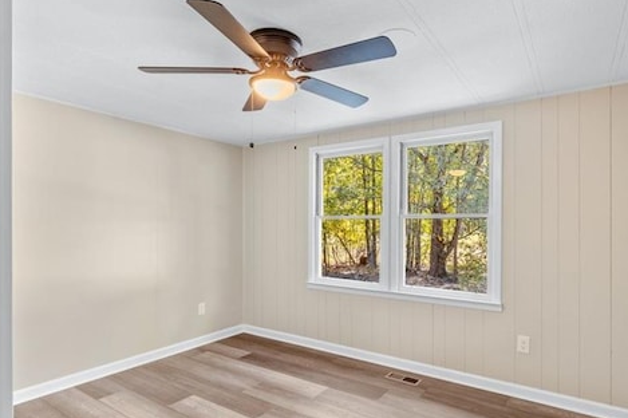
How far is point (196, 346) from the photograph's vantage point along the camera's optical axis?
4153 mm

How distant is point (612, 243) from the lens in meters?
2.56

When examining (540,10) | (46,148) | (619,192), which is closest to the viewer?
(540,10)

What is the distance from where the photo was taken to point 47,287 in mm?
3138

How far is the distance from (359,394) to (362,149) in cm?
226

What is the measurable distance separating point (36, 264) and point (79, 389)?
3.41 ft

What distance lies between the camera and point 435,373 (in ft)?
10.7

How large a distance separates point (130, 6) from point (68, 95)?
5.17 ft

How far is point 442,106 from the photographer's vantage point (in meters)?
3.16

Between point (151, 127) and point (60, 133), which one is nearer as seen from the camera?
point (60, 133)

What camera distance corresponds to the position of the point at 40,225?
3.13m

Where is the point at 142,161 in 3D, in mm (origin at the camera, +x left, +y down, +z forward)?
(1592, -431, 3828)

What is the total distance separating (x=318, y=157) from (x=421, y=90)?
65.4 inches

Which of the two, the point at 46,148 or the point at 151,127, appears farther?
the point at 151,127

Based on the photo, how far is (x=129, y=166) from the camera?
12.2 ft

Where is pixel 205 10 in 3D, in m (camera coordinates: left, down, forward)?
(0.38, -0.70, 1.48)

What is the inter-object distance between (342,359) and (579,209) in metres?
2.42

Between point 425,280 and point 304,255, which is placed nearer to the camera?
point 425,280

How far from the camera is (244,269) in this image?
479 cm

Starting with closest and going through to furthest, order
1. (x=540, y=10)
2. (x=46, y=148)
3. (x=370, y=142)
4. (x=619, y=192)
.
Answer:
(x=540, y=10), (x=619, y=192), (x=46, y=148), (x=370, y=142)

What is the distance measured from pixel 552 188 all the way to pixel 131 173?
11.6 feet

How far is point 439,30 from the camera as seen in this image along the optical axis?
200cm

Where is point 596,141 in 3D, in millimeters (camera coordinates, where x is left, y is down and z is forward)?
(-1982, -470, 2662)
